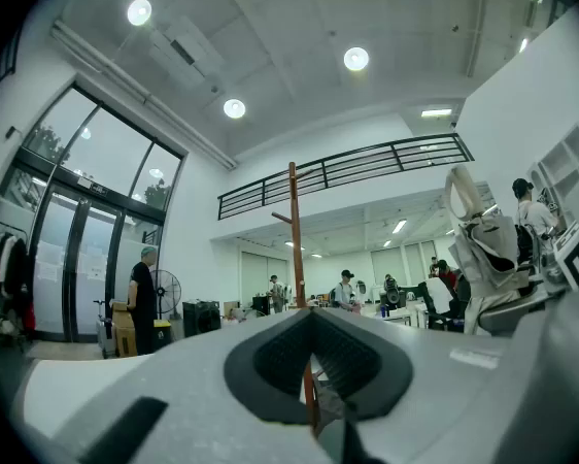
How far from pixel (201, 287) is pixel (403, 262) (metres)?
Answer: 6.58 meters
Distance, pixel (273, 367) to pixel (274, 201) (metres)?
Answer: 3.32 meters
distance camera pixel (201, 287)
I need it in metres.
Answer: 3.25 meters
